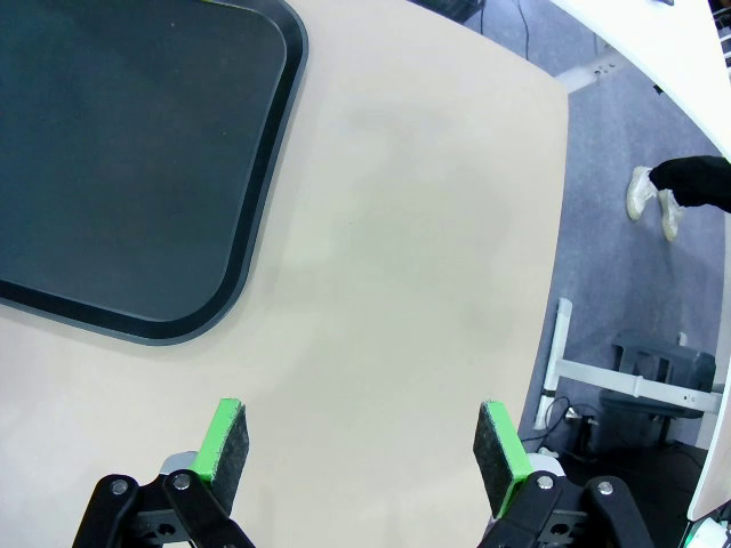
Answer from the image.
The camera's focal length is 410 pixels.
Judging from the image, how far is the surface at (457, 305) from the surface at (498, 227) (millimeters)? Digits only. 75
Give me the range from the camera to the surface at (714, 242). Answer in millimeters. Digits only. 1750
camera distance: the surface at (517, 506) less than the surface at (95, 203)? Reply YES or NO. YES
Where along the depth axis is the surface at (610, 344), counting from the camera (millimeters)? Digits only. 1451
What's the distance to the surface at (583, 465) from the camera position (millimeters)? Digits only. 1312
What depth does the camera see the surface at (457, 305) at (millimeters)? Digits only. 315
